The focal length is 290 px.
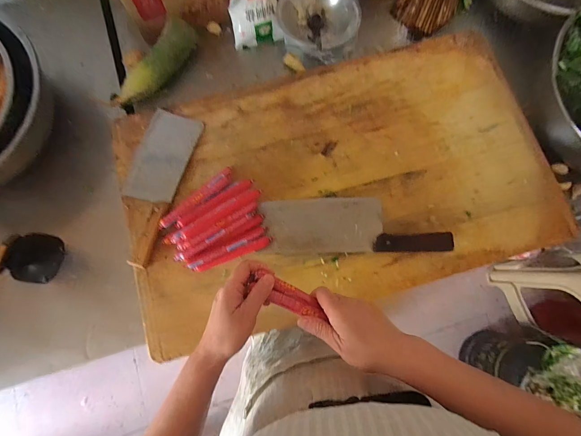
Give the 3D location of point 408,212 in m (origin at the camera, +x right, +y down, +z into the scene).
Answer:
(0.206, -0.009, 0.510)

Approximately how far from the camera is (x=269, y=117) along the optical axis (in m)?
0.546

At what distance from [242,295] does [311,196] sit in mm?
233

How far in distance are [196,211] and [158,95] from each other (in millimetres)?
291

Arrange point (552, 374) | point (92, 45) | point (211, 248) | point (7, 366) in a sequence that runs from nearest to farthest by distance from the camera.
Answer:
point (211, 248)
point (7, 366)
point (92, 45)
point (552, 374)

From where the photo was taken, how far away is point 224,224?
0.461m

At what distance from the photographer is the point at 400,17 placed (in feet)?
2.206

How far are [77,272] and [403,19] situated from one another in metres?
0.863

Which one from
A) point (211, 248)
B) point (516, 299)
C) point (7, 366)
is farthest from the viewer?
point (516, 299)

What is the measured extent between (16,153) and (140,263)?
0.307 m

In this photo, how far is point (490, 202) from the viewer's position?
0.518 metres

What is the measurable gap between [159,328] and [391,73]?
0.635m

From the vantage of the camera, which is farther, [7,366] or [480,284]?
[480,284]

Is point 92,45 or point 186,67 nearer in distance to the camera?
point 186,67

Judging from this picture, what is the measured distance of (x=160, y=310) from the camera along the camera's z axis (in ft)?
1.511

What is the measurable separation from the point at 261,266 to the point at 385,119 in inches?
14.83

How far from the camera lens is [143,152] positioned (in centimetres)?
51.9

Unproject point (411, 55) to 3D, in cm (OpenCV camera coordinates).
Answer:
(24.4, -32.6, 59.1)

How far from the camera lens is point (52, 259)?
529mm

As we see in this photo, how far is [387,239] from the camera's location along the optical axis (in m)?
0.481

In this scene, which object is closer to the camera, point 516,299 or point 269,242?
point 269,242

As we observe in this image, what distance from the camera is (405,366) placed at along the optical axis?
0.301 m

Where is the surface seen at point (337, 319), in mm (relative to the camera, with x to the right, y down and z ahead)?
(55, 120, 340)
